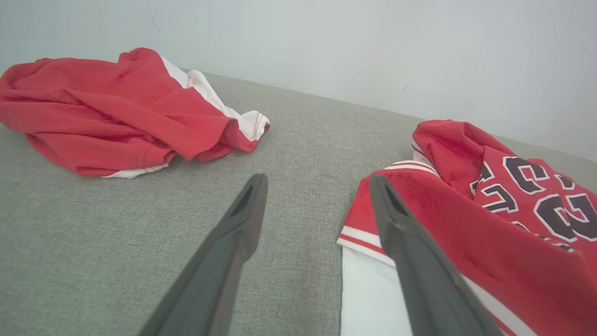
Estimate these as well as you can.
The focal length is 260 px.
| point (500, 114) observed depth (inches) | 24.8 |
| range to point (174, 269) (inches) | 6.5 |
| point (43, 181) camera distance (inches) | 7.9 |
| point (59, 22) ↔ point (500, 114) distance (inches) | 42.5 |
| point (165, 224) → point (43, 181) length (inches) | 4.4 |
| point (313, 226) to point (174, 269) dist (inches) | 4.1 |
| point (59, 22) to point (165, 224) depth separation (inches) | 14.9 |
| depth at point (60, 294) (inches) | 5.7 |
